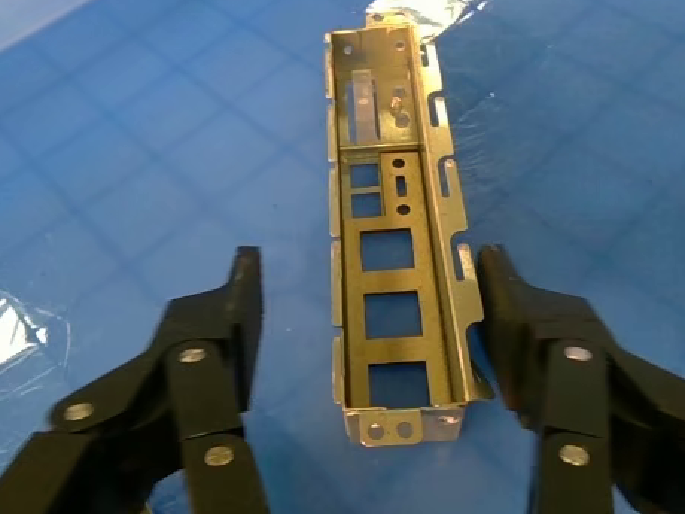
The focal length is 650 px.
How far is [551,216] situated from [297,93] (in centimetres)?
10.2

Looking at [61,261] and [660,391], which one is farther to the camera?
[61,261]

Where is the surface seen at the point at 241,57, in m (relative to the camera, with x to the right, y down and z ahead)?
(-0.039, -0.078, 0.253)

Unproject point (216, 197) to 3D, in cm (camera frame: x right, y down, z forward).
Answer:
(-4.2, -2.0, 21.5)

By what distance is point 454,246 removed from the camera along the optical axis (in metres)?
0.172

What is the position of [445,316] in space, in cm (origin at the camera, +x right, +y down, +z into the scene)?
(2.7, 1.6, 17.0)

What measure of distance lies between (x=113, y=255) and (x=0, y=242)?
0.041 m

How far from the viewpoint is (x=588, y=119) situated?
0.220 m

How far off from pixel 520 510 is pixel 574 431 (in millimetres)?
65

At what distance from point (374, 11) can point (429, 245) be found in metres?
0.120

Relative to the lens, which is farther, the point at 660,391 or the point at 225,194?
the point at 225,194

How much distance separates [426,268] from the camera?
7.33 inches

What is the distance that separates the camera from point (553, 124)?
0.221 meters

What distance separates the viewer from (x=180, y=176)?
22.1cm

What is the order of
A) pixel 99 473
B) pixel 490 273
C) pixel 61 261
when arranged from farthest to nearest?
pixel 61 261, pixel 490 273, pixel 99 473

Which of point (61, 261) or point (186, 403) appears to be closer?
point (186, 403)

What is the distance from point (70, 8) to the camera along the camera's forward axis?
27.9cm

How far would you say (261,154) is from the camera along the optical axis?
224 millimetres

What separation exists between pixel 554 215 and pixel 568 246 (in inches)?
0.47

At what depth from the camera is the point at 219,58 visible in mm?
253

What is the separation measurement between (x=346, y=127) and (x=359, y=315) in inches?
2.78

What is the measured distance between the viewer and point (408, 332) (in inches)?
7.03

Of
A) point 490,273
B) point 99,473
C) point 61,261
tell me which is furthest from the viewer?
point 61,261
